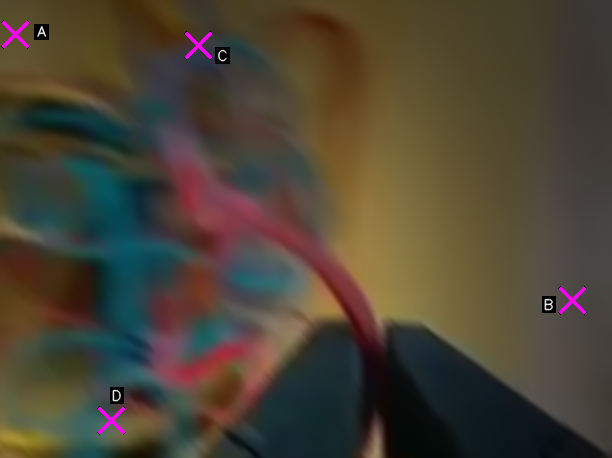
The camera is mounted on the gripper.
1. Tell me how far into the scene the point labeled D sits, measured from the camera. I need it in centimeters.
23.0 centimeters.
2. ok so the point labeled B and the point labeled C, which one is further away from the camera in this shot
I think the point labeled B.
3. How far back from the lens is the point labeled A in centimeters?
I'd estimate 25.2 centimeters.
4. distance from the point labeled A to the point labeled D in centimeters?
I get 11.1 centimeters.
